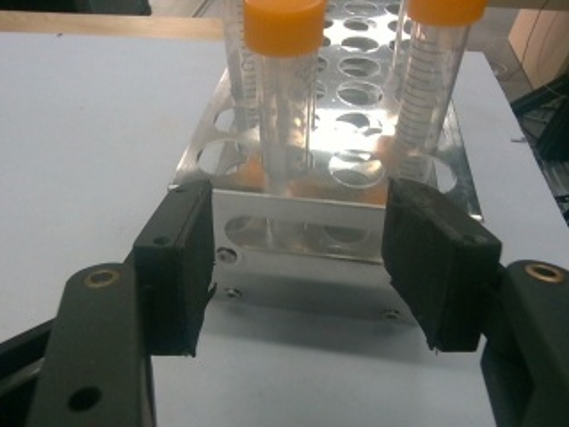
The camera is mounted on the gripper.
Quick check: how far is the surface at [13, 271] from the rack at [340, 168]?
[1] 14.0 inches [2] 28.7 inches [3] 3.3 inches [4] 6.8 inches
[4]
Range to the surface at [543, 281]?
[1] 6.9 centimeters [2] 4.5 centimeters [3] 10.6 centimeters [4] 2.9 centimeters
[1]
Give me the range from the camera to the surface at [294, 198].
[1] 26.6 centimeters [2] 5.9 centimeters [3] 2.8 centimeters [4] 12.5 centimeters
[4]
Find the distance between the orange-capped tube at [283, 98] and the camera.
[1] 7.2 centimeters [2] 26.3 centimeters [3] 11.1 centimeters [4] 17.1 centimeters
[3]
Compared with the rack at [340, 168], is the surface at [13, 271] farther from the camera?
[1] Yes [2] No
[1]
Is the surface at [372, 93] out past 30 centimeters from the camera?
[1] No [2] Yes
[1]
